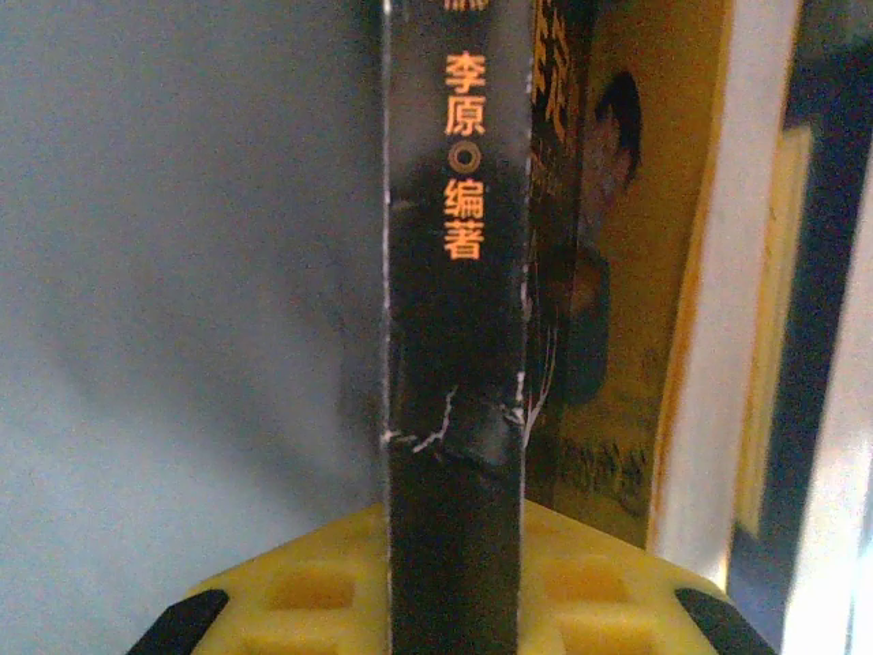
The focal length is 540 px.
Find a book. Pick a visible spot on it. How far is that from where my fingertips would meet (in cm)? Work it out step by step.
Where the fingertips would meet: at (447, 532), depth ≈ 9.3 cm
Book: at (457, 273), depth ≈ 5.0 cm
Ahead = object depth − fingertip depth = 5.0 − 9.3 = -4.3 cm
Right of the fingertips ≈ 0.0 cm
Down from the fingertips ≈ -4.0 cm
Straight-line distance = √(ahead² + right² + down²) = √((-4.3)² + 0.0² + (-4.0)²) = 5.9 cm
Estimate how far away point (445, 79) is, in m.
0.050
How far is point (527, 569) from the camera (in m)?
0.067
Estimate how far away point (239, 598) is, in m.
0.061
